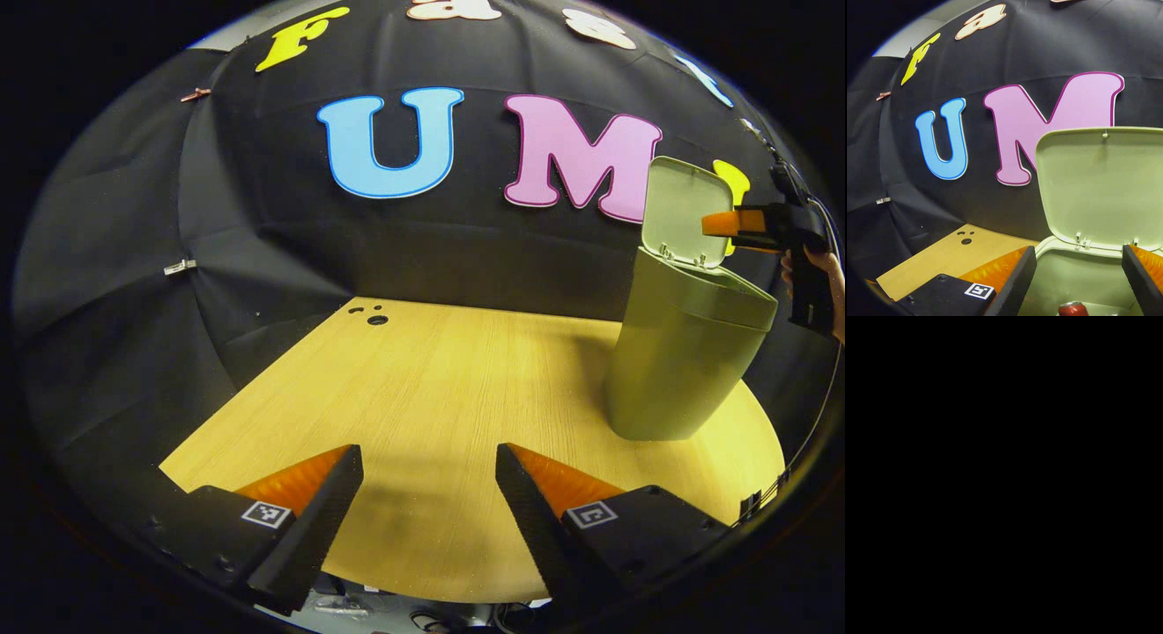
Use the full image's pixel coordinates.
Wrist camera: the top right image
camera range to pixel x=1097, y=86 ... 27.8 cm.
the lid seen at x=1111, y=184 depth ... 16.1 cm.
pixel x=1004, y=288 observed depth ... 7.2 cm.
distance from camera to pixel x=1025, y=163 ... 43.1 cm.
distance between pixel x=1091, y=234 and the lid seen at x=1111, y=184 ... 9.2 cm.
